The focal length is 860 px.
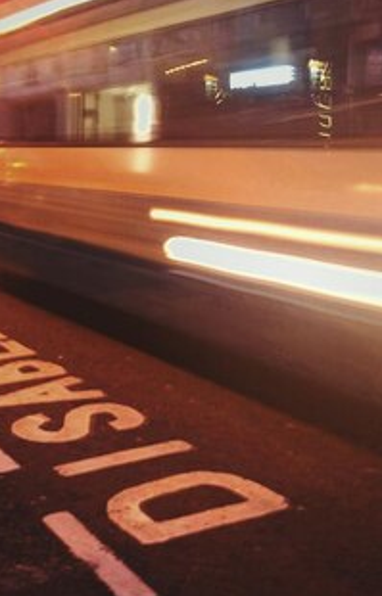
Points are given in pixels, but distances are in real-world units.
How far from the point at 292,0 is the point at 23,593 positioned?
145 inches

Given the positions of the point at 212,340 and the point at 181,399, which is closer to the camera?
the point at 181,399

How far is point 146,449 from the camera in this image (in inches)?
183

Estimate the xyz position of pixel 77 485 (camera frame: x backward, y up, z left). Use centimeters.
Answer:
(-417, -91, 55)

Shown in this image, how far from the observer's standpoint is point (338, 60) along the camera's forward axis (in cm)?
500

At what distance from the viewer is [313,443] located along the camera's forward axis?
187 inches

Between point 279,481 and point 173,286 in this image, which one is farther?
point 173,286

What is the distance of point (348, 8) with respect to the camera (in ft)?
15.9

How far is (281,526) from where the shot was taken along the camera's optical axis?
380 cm

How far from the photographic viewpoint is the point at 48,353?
6722 mm

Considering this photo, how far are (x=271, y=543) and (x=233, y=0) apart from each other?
363cm

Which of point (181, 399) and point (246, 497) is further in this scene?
point (181, 399)

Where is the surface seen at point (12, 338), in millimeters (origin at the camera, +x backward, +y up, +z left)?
(-7220, -339, 1505)

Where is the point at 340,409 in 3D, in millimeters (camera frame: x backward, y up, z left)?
(-5363, -683, -918)

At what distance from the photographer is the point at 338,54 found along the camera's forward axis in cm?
498

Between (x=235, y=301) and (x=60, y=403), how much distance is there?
3.62 meters

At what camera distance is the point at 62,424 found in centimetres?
504

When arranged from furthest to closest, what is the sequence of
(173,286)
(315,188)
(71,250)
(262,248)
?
1. (71,250)
2. (173,286)
3. (262,248)
4. (315,188)

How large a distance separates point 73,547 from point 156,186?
4.19 metres

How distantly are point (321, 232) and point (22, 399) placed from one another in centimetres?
225

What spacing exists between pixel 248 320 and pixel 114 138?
2042 millimetres

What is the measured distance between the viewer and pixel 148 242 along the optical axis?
8286 mm

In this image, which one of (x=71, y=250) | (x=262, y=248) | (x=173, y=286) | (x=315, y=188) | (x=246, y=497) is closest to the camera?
(x=246, y=497)
